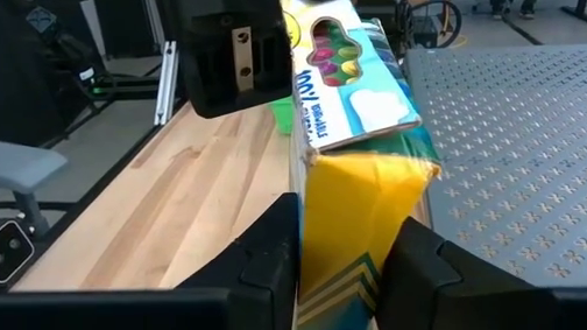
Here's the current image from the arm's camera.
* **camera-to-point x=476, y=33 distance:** 334.5 cm
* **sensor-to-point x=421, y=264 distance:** 6.8 cm
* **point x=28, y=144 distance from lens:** 247.2 cm
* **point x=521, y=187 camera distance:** 18.9 cm
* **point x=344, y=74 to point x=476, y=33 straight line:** 383.5 cm
